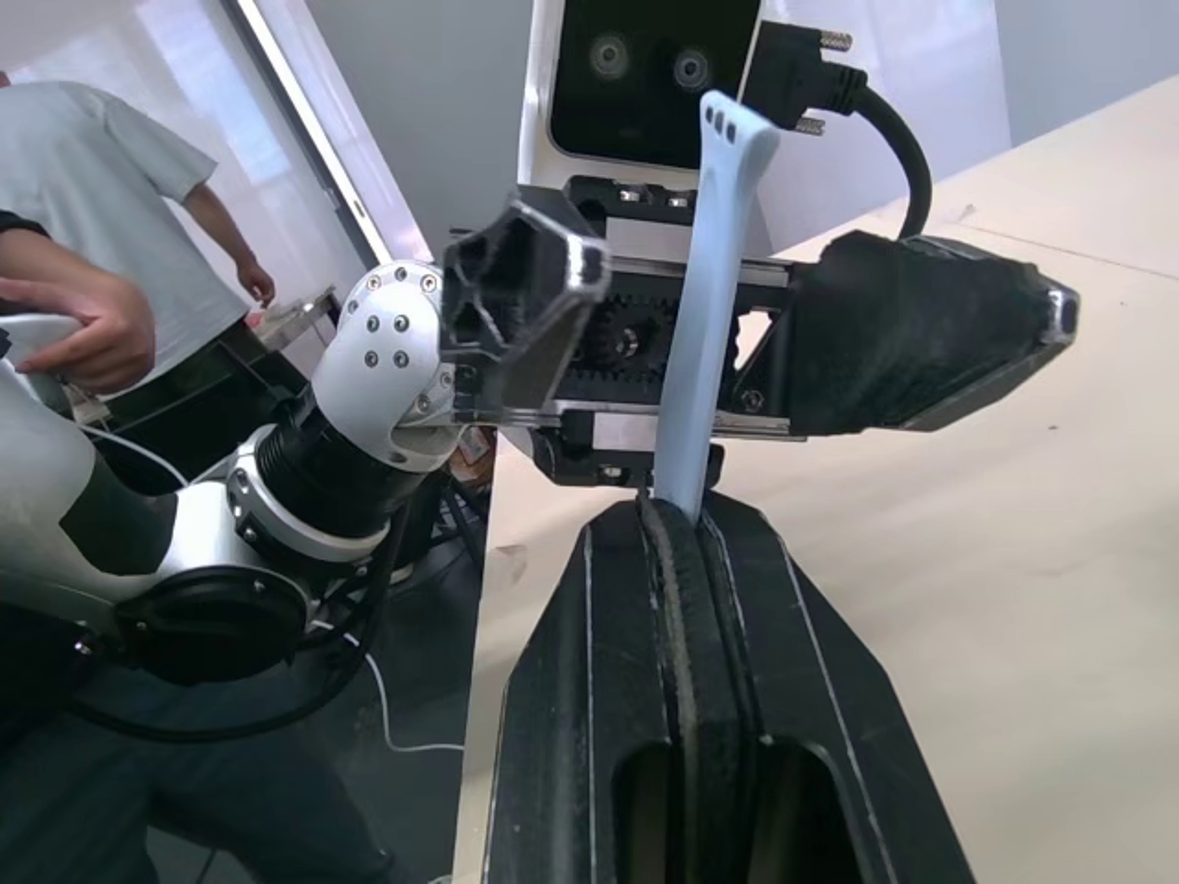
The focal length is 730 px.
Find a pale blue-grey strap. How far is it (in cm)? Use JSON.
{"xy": [710, 295], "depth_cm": 7.9}
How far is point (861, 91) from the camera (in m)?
0.154
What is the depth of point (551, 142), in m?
0.146
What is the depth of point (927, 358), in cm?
9.5
